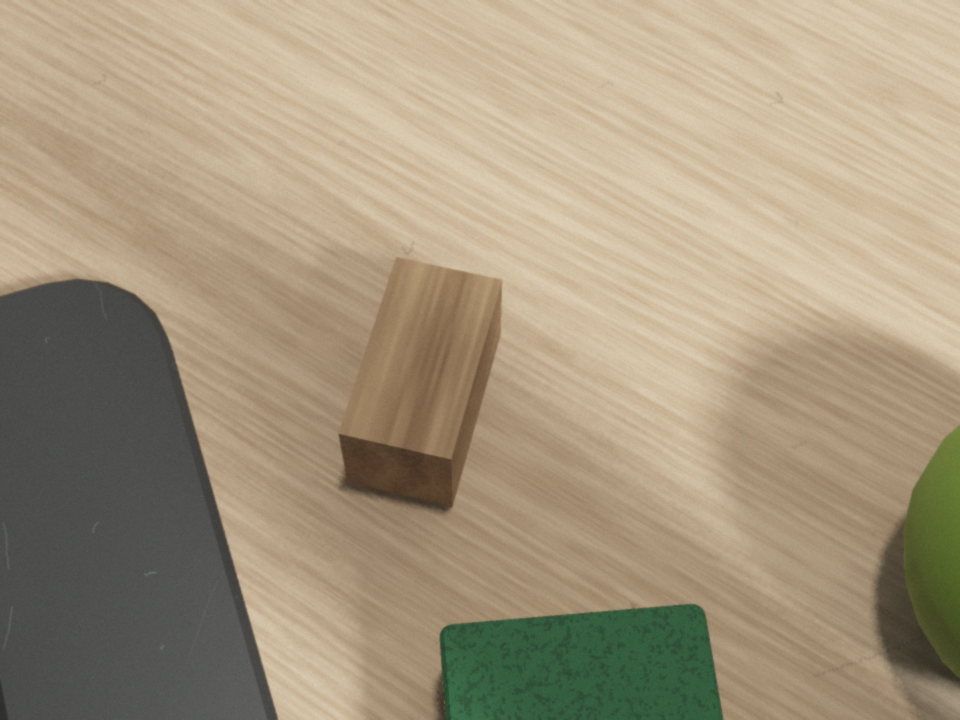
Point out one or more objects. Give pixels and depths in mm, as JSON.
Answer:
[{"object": "block", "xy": [422, 381], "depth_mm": 342}]

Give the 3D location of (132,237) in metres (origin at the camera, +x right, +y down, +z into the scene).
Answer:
(-0.091, -0.032, 0.393)

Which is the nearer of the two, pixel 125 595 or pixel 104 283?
pixel 125 595

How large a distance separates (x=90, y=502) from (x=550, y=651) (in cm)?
11.4

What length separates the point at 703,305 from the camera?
0.383 m

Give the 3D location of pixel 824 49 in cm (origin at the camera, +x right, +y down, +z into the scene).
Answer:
(9.8, -8.8, 42.4)

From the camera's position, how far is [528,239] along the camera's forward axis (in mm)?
393

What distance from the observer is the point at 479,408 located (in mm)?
367

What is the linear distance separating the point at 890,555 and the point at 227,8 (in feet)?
0.779

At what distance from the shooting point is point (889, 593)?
1.136ft

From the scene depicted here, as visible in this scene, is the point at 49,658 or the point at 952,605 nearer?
the point at 952,605

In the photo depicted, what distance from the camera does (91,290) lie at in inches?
14.69

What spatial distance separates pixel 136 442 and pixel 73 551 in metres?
0.030

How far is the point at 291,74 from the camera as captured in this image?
419 mm

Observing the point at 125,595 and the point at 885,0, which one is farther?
the point at 885,0

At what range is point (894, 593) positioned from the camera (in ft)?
1.136

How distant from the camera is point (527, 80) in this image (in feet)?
1.372

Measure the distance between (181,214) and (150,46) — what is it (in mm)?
59
